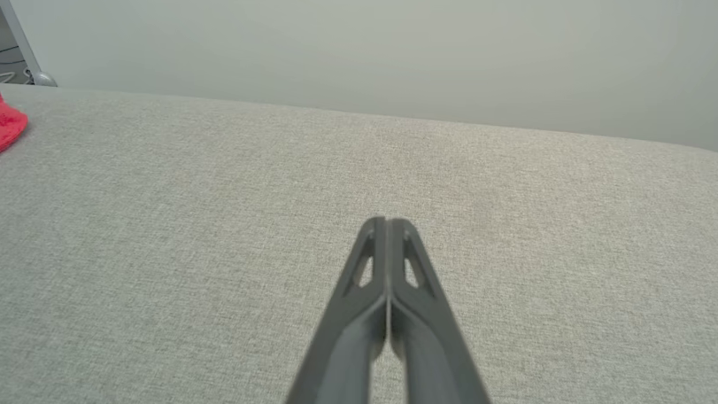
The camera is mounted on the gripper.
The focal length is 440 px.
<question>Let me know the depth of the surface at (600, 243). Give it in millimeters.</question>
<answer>303 mm</answer>
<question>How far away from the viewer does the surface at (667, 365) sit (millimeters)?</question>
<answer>232 mm</answer>
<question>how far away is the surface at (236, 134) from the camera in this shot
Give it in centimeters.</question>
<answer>41.1 cm</answer>
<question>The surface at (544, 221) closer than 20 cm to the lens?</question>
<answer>No</answer>
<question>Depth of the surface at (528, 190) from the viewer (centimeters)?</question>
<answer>34.8 cm</answer>
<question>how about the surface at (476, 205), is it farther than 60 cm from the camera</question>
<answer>No</answer>
